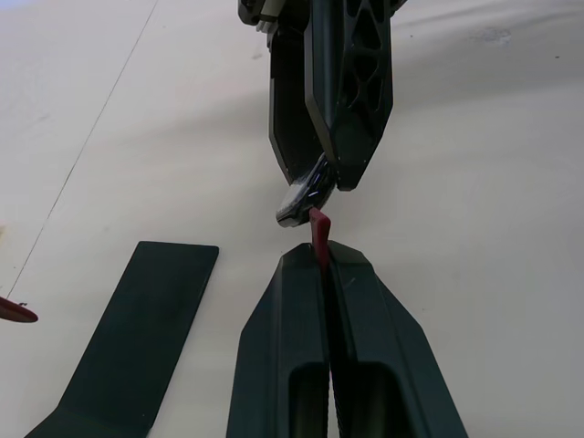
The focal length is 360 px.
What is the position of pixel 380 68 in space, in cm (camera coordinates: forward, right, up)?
(10.0, 2.6, 4.3)

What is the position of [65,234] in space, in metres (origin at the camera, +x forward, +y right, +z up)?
(0.256, -0.158, -0.009)

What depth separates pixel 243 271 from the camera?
7.61 inches

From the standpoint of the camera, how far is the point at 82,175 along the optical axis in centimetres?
29.0

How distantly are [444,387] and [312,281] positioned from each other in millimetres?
29

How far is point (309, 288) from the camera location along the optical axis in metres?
0.070

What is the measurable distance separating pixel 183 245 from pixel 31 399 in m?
0.110

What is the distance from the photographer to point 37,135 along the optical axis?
34.2 centimetres

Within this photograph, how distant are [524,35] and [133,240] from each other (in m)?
0.294

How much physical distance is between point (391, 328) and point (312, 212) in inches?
1.53

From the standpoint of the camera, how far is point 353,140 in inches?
3.93

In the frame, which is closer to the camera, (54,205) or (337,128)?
(337,128)

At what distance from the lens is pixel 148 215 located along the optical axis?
24.0 centimetres

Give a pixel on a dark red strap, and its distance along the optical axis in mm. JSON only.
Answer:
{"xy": [318, 230], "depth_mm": 81}

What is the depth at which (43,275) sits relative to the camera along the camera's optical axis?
9.35 inches

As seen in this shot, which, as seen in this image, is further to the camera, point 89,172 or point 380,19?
point 89,172

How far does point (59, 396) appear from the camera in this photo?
18.3cm

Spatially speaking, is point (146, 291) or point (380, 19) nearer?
point (380, 19)
